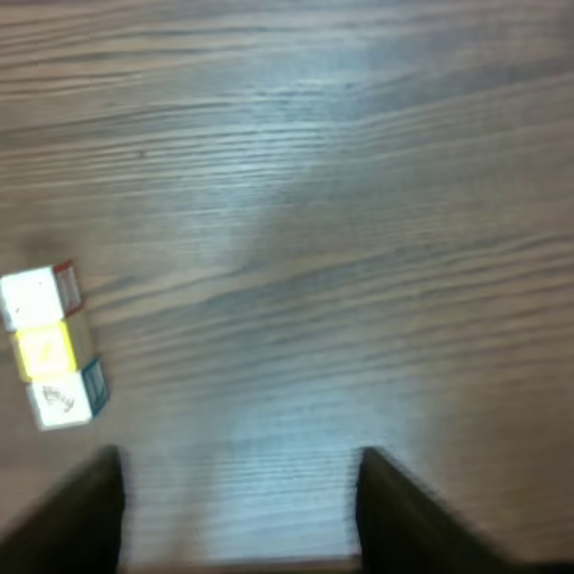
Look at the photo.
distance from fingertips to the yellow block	8 inches.
